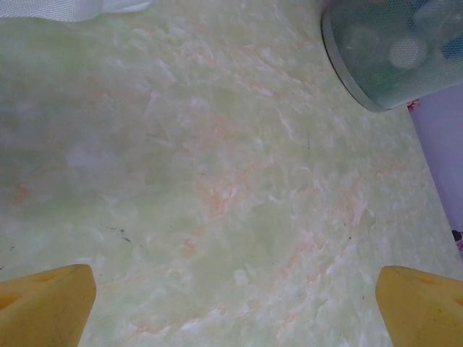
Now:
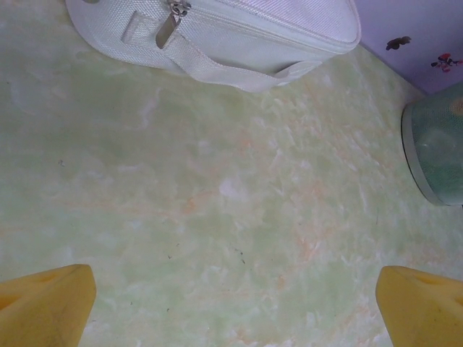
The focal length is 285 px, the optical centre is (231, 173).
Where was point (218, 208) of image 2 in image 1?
[70, 185]
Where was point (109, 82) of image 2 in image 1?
out of view
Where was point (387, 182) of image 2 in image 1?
[314, 100]
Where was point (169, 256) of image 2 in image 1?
[0, 267]
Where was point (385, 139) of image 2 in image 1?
[304, 53]
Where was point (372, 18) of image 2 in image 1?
out of view
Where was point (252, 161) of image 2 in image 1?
[114, 114]
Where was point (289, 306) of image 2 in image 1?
[207, 272]
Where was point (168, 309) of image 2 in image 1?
hidden
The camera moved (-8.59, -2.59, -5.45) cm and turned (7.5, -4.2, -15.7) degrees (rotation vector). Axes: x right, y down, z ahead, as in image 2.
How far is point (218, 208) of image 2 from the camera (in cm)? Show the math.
Same point in image 1: (70, 185)
Lens distortion: small
Corrected for the turn = (70, 185) rotated by (-7.5, 4.2, 15.7) degrees = (93, 181)
Shift in x = 93 - 218 = -125 px
Pixels from centre = 93 - 231 = -138 px
Depth = (focal length * move right - pixels from centre * move ahead) / shift = (285 * (-8.59) - (-138) * (-5.45)) / (-125) = (-2448.15 - 752.1) / (-125) = -3200.25 / (-125) = 25.6 cm
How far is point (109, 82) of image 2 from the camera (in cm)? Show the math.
Same point in image 1: out of view, so can't triangulate
Estimated depth: about 22.2 cm
